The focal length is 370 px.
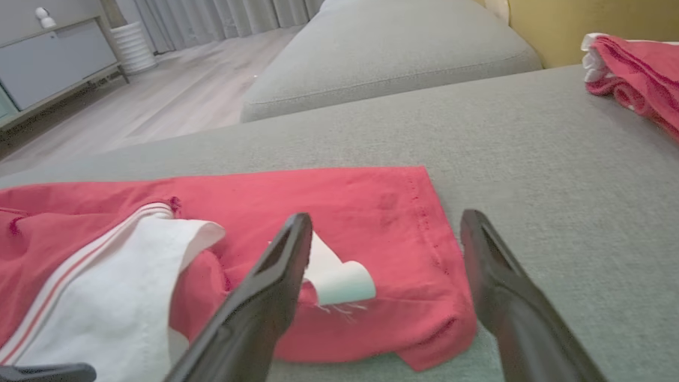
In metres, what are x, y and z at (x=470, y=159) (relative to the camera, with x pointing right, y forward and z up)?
(0.095, 0.261, 0.023)

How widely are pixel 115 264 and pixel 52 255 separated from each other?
0.053 m

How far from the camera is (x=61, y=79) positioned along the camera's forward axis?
2.443 m

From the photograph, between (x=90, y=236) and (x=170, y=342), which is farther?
(x=90, y=236)

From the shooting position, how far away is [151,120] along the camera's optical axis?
2014 millimetres

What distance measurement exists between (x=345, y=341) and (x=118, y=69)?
3736 mm

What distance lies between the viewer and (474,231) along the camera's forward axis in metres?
0.091

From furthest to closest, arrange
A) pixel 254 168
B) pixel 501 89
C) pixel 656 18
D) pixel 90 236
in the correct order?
pixel 656 18, pixel 501 89, pixel 254 168, pixel 90 236

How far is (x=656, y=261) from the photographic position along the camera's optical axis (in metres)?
0.161

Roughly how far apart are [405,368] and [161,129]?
1923 millimetres

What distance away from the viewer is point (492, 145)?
0.270 metres

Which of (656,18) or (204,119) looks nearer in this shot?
(656,18)

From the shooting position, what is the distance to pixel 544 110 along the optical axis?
30.2cm

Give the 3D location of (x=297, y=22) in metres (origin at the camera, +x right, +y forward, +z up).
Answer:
(-0.404, 3.681, 1.652)

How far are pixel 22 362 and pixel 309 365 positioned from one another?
0.512 feet

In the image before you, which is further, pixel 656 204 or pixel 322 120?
pixel 322 120

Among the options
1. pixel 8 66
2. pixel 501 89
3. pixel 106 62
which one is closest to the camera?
pixel 501 89

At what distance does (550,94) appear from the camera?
12.93 inches

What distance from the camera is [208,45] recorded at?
12.503 ft

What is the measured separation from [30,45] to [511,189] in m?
2.891

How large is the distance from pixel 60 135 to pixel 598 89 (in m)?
2.577

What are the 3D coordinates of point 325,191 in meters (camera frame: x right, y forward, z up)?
(-0.009, 0.245, 0.000)

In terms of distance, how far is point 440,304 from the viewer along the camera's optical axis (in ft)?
0.517
